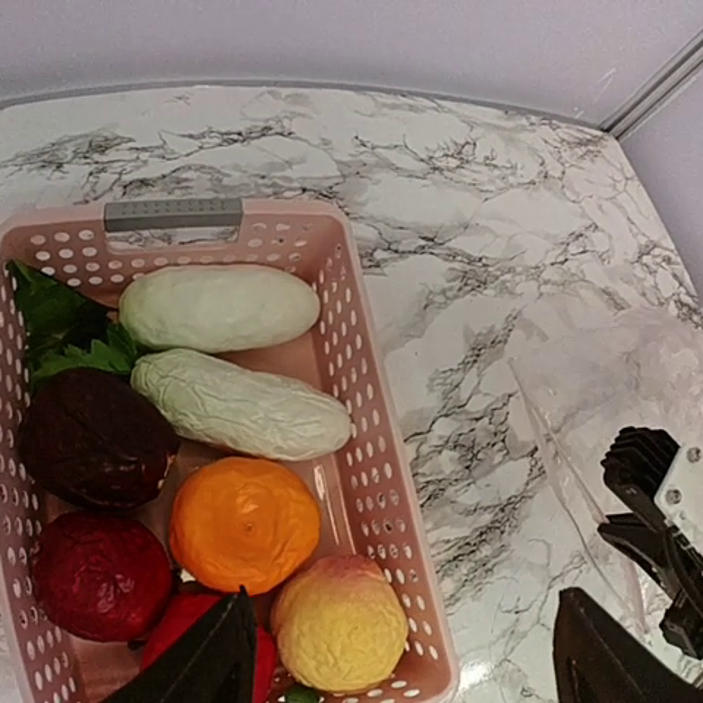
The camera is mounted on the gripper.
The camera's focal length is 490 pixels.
Operator: left/right distance from the fingertips to the red toy fruit at pixel (x=101, y=570)
A rough figure will do.
Robot: Maybe 14 centimeters to the left.
Operator: How far do the arm's fingertips sit from the basket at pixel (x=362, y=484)? A rough figure will do.
Robot: About 20 centimeters from the basket.
Operator: Which direction, left or right, aligns the end effector with the yellow food at pixel (x=339, y=618)?
Robot: Left, as far as I can tell.
Operator: How far ahead of the fingertips is the red toy fruit at pixel (x=101, y=570), measured along the gripper's pointing direction? A rough figure will do.
Robot: 6 centimeters.
Operator: how far in front of the tool tip is the yellow food at pixel (x=339, y=618), along the approach
A rough figure will do.
Robot: Around 8 centimeters to go.
Operator: Is the yellow food at pixel (x=339, y=618) higher or lower than the gripper's aim point in the wrist camera, and by what distance? A rough figure will do.
Robot: Just 12 centimeters down.
